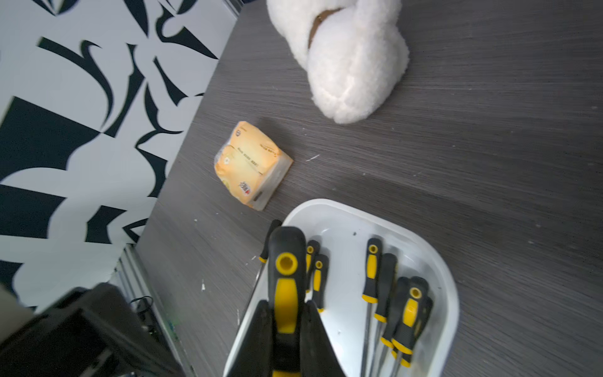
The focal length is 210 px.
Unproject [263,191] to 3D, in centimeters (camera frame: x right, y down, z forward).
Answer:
(-4.2, 0.2, 32.5)

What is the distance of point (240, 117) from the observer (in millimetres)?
466

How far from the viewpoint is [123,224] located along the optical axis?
601mm

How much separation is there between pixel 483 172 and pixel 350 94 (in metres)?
0.15

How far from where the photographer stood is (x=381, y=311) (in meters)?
0.20

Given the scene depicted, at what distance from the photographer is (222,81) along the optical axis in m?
0.56

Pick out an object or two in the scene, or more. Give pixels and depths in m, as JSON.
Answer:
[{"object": "storage box", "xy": [450, 286], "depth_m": 0.146}]

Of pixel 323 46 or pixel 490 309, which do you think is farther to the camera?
pixel 323 46

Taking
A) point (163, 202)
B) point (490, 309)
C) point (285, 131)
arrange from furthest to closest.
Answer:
1. point (163, 202)
2. point (285, 131)
3. point (490, 309)

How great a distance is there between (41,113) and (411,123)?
2.260 ft

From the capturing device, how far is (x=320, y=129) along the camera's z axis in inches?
12.92

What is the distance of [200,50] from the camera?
2.014 ft

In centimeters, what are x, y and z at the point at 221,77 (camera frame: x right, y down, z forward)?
(-18.6, -28.6, 57.4)

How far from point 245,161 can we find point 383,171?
8.20 inches

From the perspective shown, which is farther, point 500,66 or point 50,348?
point 500,66

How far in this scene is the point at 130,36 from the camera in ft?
1.64

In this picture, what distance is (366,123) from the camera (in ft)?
0.94

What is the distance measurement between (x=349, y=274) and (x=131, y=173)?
62.1 centimetres
